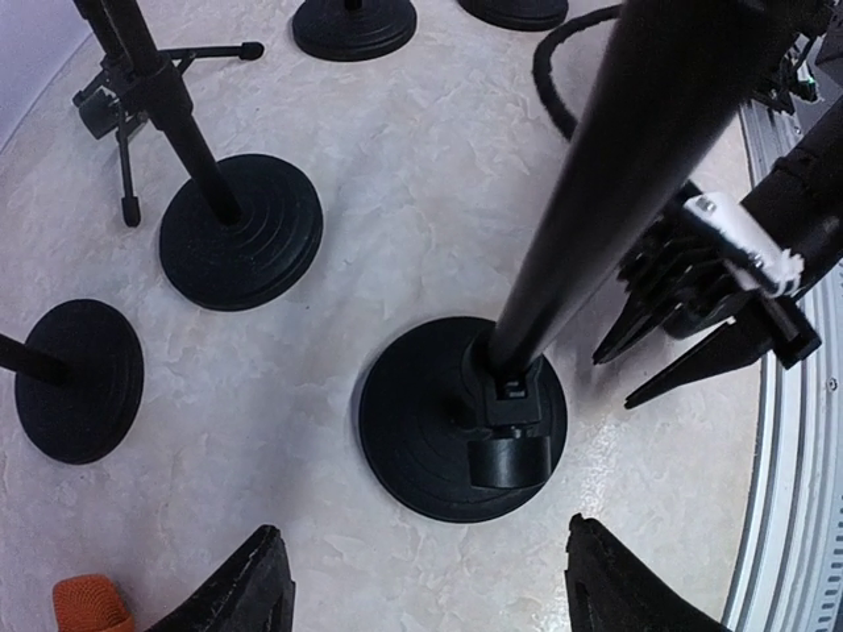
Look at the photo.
Question: does the gripper need to shift right to line up with the stand at (77, 365)
(yes/no)
Answer: No.

Question: How far does the hand need to go straight ahead to be even with the stand at (77, 365)?
Answer: Approximately 137 millimeters.

